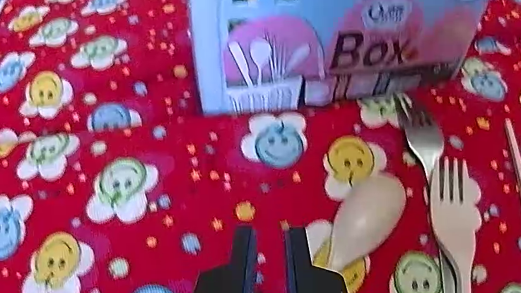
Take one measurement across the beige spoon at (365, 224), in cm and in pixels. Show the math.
True size ≈ 2.7 cm
Endpoints: (339, 207), (385, 238)
Apparent size = √((385 - 339)² + (238 - 207)²) = 55 px
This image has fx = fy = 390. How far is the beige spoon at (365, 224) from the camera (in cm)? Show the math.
Depth = focal length · true size / apparent size = 390 · 2.7 / 55 = 19.1 cm
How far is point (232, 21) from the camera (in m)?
0.181
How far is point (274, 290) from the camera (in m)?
0.162
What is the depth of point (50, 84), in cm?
23.8
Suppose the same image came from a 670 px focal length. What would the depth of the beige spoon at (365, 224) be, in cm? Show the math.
Depth = focal length · true size / apparent size = 670 · 2.7 / 55 = 32.9 cm
